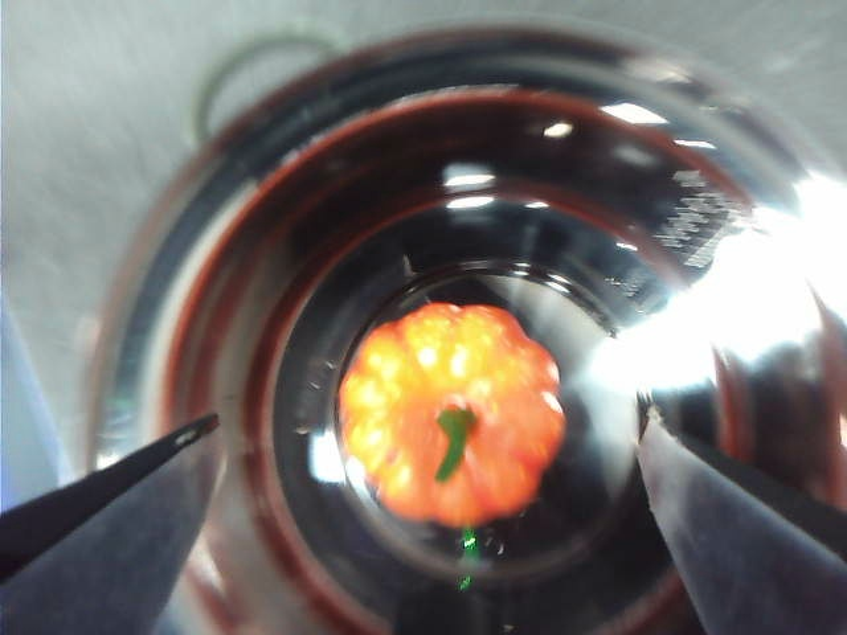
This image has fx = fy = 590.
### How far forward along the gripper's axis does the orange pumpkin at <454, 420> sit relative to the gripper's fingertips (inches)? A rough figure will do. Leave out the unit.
2

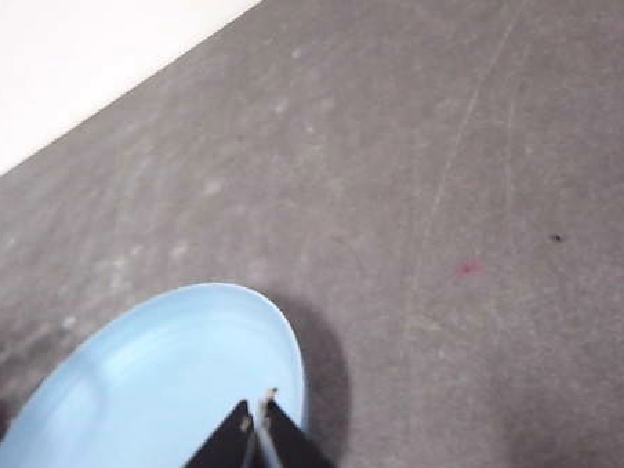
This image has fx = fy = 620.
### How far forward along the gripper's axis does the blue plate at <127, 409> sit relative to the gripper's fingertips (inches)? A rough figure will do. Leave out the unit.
7

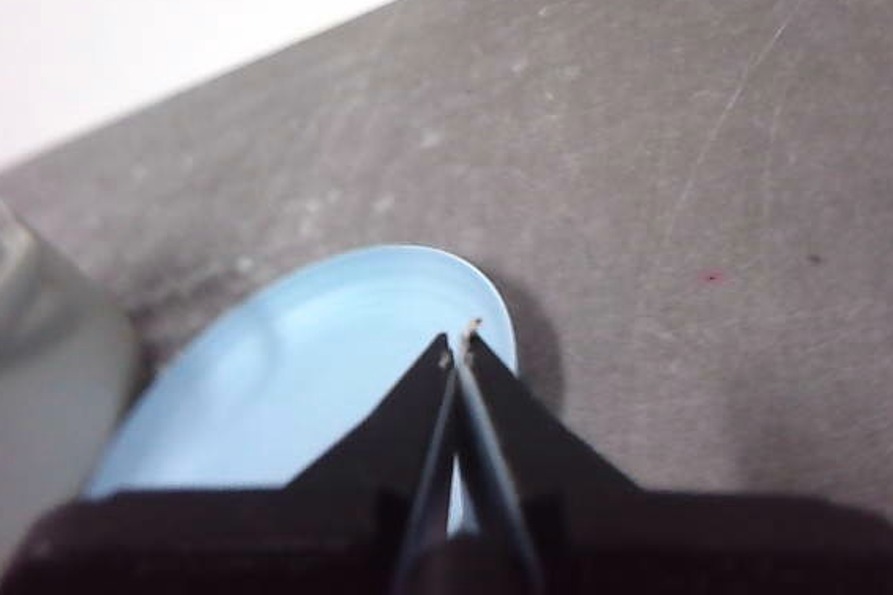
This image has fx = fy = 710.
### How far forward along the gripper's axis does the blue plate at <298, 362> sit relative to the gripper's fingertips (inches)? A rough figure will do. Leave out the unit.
7

